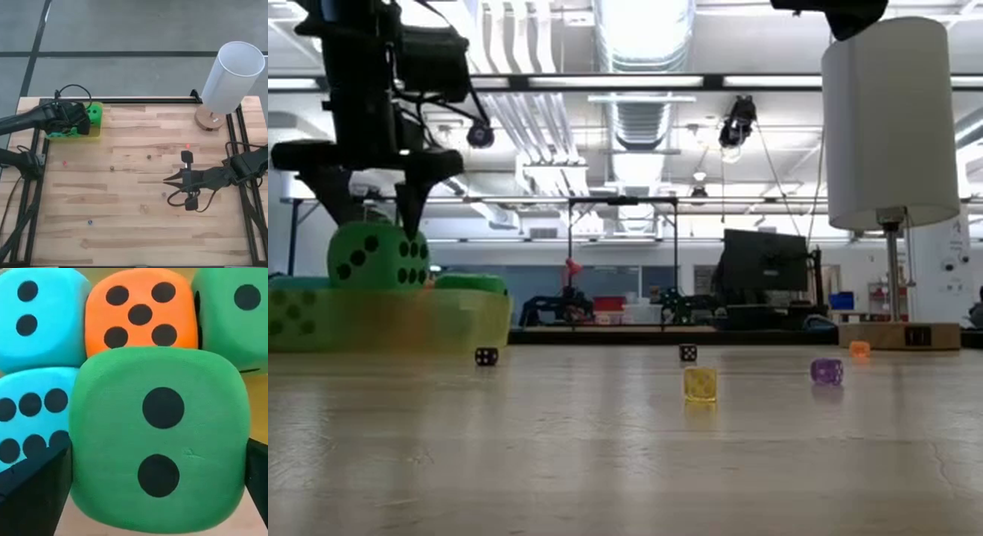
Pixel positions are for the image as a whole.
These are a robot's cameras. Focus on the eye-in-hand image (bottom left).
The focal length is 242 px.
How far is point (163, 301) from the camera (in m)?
0.16
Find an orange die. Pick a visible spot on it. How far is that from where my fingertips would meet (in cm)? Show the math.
Where the fingertips would meet: at (158, 446), depth ≈ 11.0 cm
Orange die: at (140, 319), depth ≈ 16.0 cm
Forward = object depth - fingertip depth = 16.0 - 11.0 = 5.0 cm
Right of the fingertips ≈ -0.7 cm
Down from the fingertips ≈ -7.6 cm
Total distance = √(forward² + right² + down²) = √(5.0² + (-0.7)² + (-7.6)²) = 9.1 cm
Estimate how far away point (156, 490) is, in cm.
9.6
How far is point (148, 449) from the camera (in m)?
0.10
